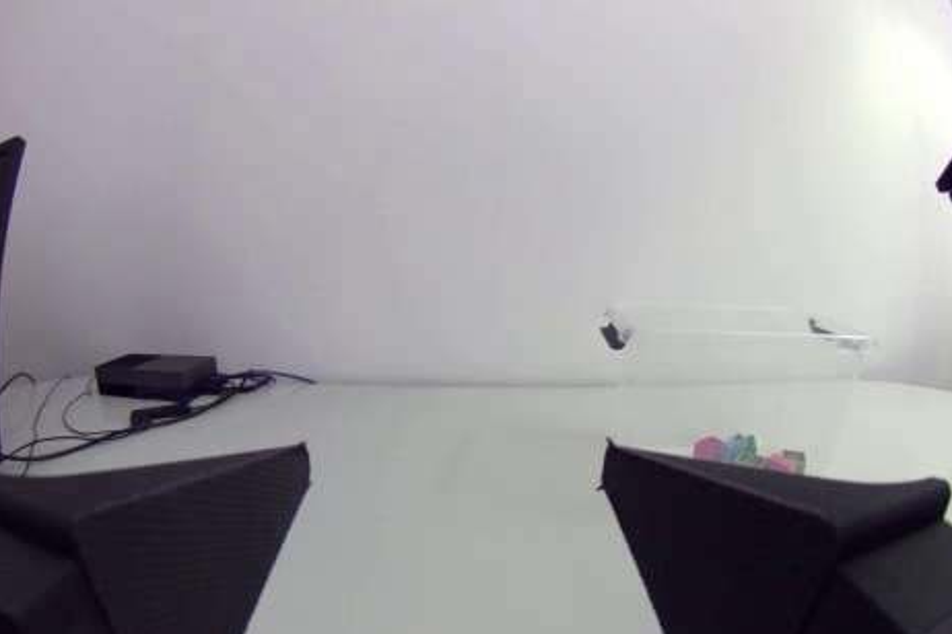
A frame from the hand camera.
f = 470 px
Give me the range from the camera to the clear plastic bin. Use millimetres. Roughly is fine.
362
